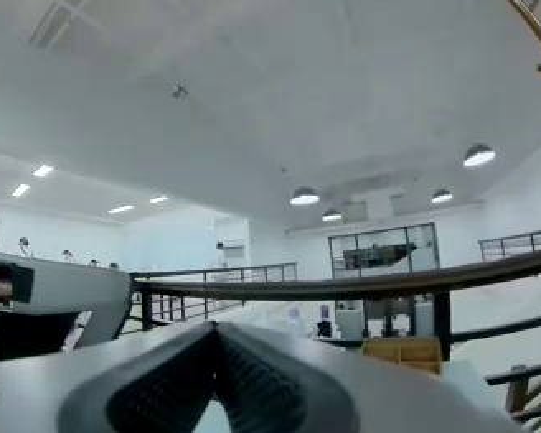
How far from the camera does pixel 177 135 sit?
354.7 centimetres

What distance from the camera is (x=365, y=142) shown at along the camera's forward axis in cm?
514.2

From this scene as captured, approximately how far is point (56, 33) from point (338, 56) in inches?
135.69

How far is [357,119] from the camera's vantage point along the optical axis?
14.419 ft

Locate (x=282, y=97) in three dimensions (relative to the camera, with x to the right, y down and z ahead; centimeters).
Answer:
(24.2, -186.5, 371.1)

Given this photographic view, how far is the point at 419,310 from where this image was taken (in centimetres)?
680.5

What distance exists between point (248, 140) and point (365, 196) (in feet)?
11.565

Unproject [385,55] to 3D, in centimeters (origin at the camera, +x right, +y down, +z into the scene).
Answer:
(169.1, -219.9, 303.7)

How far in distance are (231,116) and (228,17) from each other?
183.1 centimetres

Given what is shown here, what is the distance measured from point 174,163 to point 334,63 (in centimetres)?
278.9

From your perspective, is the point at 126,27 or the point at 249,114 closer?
the point at 126,27

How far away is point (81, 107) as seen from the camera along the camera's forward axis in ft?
7.437

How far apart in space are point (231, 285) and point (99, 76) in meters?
3.119

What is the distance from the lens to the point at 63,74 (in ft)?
6.519

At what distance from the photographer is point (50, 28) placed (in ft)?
4.855

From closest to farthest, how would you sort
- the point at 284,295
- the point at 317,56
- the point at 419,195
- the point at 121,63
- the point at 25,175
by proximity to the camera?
the point at 284,295, the point at 121,63, the point at 317,56, the point at 25,175, the point at 419,195

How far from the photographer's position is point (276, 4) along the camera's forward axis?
7.031 feet

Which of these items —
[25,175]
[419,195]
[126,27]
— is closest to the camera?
[126,27]

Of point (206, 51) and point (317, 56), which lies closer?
point (206, 51)

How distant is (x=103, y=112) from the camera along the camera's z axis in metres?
2.511

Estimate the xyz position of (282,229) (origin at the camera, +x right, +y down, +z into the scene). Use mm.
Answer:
(332, 352, 6660)

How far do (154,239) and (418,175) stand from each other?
7016 millimetres

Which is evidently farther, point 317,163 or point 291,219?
point 291,219
